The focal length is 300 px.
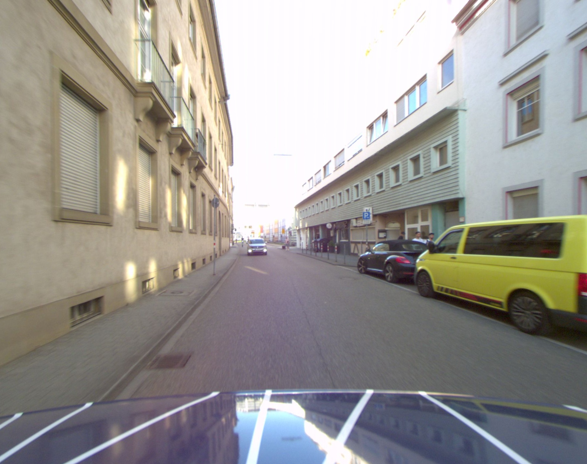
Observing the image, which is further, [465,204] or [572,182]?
[465,204]

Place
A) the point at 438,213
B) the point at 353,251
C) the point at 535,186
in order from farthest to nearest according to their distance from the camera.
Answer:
1. the point at 353,251
2. the point at 438,213
3. the point at 535,186

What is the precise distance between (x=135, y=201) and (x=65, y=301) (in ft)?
10.2

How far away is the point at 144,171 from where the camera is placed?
25.7ft

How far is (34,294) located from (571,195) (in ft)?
37.1

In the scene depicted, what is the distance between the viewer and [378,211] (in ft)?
62.1

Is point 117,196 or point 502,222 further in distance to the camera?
point 502,222

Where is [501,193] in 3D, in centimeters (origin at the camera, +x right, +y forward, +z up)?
(663, 1032, 122)

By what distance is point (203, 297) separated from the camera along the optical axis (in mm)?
7911

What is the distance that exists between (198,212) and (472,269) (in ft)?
38.0

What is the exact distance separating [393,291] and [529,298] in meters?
4.56

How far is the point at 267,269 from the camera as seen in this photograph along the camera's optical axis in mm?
15347

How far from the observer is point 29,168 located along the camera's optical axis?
3.62m

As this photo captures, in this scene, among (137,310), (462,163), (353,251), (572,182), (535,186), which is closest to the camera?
(137,310)

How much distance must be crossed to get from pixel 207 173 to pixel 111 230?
12213 millimetres

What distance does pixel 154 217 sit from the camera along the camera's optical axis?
8153mm

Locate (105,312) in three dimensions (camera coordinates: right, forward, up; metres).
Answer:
(-3.60, 5.34, -1.53)

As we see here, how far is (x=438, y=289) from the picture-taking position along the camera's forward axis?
7498mm

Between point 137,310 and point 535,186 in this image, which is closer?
point 137,310

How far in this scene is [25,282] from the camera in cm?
350

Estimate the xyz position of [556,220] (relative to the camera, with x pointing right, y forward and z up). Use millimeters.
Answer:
(6858, 8508, 276)

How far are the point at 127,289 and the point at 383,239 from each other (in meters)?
16.3

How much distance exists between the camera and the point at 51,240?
13.1 ft
